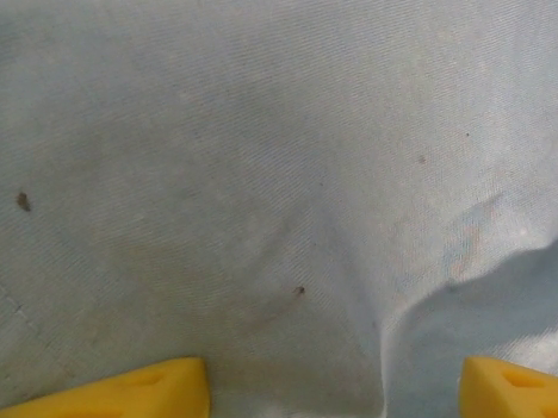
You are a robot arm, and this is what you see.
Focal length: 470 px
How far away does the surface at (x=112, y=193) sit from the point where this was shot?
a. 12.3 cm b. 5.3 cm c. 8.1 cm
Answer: c
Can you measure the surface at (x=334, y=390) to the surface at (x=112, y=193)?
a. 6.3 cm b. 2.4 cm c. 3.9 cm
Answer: a
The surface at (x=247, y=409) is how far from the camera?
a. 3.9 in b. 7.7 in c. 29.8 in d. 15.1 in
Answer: a
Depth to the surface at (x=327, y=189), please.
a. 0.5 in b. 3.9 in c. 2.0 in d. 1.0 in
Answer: b
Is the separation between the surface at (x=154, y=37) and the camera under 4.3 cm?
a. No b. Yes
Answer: a
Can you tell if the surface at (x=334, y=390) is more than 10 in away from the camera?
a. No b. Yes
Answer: a
